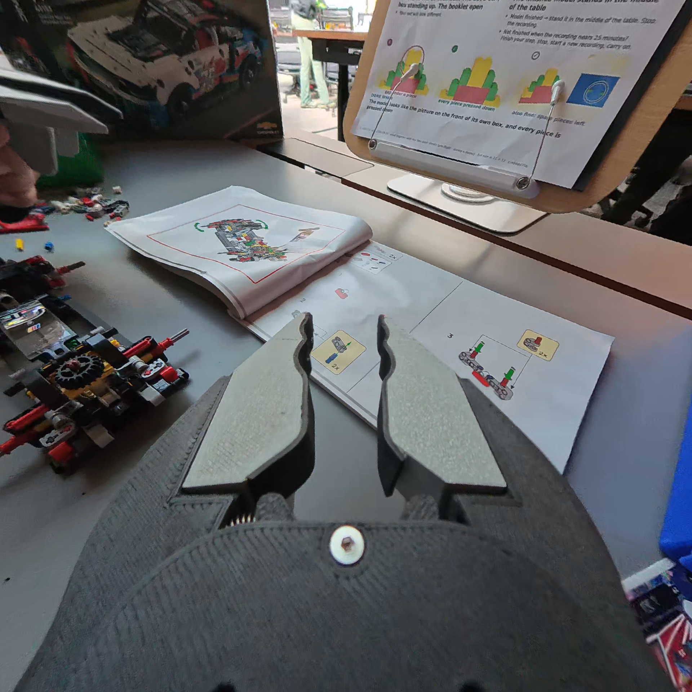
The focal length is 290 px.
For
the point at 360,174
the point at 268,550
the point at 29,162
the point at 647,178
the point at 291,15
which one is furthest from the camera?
the point at 291,15

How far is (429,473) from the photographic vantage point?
65mm

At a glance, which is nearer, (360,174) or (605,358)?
(605,358)

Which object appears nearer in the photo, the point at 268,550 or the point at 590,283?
the point at 268,550

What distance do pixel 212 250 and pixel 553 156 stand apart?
357 millimetres

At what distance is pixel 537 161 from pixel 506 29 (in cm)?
13.8

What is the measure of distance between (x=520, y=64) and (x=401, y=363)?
377 mm

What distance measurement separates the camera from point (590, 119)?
0.27 metres

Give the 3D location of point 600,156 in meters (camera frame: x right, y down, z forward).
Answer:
(0.236, -0.175, 0.269)

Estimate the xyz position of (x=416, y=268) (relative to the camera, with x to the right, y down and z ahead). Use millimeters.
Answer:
(77, -84, 315)

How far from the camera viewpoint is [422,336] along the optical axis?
24.7 cm

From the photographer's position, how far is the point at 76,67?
531 millimetres

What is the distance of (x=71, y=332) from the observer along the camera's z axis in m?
0.19

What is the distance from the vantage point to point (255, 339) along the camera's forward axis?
246 millimetres

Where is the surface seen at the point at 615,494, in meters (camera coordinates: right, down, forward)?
(0.156, 0.086, 0.168)

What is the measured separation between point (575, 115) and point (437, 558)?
39.2 cm

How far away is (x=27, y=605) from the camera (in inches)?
5.22

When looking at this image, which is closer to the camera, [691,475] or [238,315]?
[691,475]

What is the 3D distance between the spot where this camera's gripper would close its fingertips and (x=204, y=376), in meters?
0.13

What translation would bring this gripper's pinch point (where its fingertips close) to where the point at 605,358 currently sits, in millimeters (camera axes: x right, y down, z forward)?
(209, 24, 80)

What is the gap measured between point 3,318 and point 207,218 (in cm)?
24.1

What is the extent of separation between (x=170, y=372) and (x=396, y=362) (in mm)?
168

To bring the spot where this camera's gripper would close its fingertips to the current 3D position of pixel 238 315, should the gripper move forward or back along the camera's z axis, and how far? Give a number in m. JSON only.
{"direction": "forward", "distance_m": 0.102}

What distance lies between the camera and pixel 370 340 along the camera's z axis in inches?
9.54

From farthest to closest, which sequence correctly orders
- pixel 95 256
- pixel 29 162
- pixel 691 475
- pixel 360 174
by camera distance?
pixel 360 174, pixel 95 256, pixel 29 162, pixel 691 475

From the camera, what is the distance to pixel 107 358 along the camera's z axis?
17.6 cm

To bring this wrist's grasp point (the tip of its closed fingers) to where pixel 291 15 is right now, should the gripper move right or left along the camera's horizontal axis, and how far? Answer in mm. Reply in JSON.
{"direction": "left", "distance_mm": 595}
